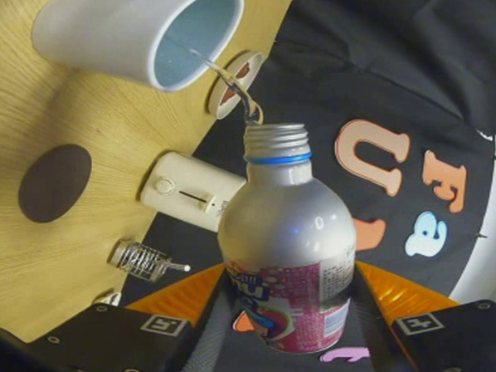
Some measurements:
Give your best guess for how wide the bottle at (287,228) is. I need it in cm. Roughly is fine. Around 6 cm
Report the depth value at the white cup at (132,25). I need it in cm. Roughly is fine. Around 8 cm
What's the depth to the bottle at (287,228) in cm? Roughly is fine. Around 10 cm
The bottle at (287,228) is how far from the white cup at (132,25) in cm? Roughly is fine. Around 12 cm
